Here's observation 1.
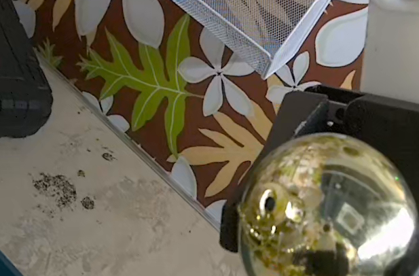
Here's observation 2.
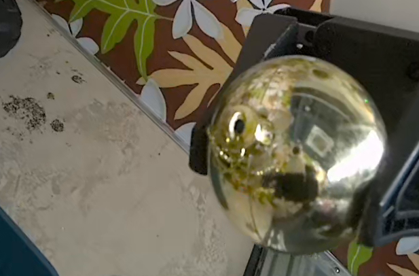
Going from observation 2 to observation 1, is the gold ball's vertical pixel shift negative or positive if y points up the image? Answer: negative
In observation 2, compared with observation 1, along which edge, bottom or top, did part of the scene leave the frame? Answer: top
